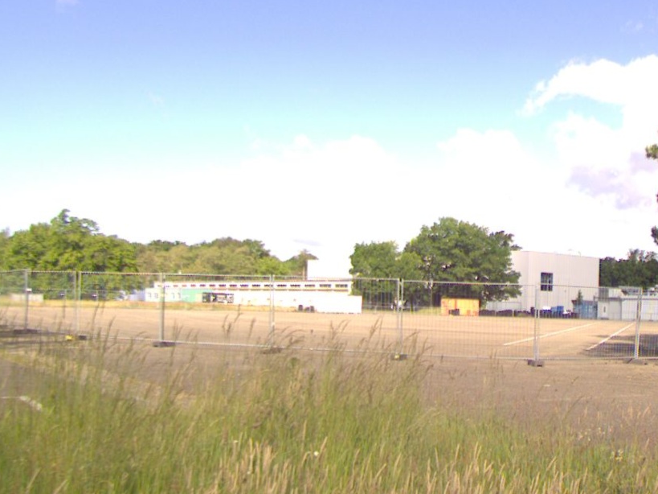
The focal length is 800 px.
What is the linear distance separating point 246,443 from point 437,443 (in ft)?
5.47

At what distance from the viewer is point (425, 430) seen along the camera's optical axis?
22.2 ft

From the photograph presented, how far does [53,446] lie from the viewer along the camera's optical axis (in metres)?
4.17

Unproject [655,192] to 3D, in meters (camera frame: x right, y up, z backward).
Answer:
(10.85, 1.79, -25.45)

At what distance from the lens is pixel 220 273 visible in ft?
72.4

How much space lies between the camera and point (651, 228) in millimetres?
23588

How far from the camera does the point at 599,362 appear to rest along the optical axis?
64.6 feet

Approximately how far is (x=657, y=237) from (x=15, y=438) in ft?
71.8

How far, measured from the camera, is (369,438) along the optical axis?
545 cm

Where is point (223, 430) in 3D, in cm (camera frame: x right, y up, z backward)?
(-61, -104, -478)

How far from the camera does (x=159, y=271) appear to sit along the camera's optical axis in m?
22.9

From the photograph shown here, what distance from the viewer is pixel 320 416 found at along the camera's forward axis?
208 inches

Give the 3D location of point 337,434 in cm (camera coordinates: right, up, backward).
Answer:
(6, -115, -505)

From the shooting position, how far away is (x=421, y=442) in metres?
6.17
